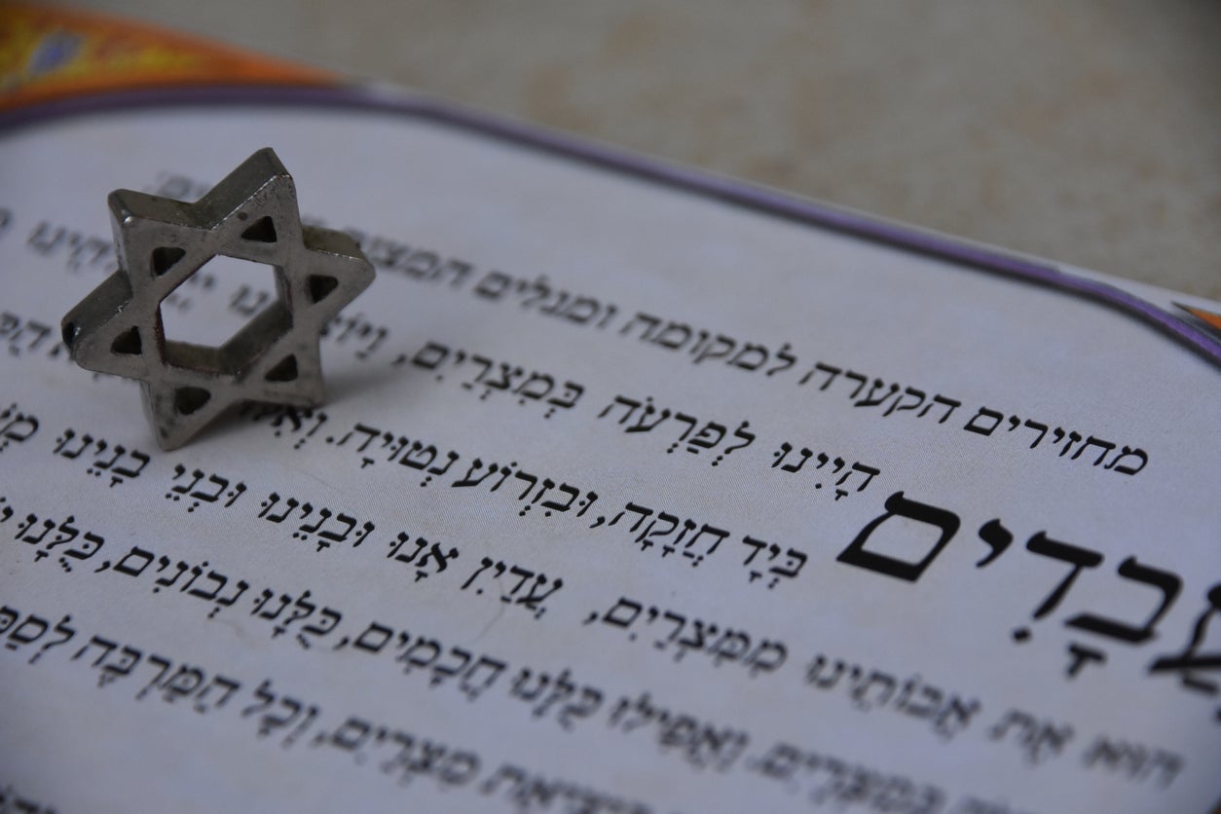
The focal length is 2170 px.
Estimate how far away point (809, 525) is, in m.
0.158
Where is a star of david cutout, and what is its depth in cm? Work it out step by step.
Location: (174, 259)
Edges: (96, 371), (331, 230)
Size in pixels = sqrt((331 - 96)**2 + (371 - 230)**2) = 274 px
Physical size ~ 2.0 cm
Distance from the camera = focal length * physical size / size in pixels = 2170 * 2.0 / 274 = 15.8 cm
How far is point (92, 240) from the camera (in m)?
0.185
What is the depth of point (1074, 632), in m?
0.150
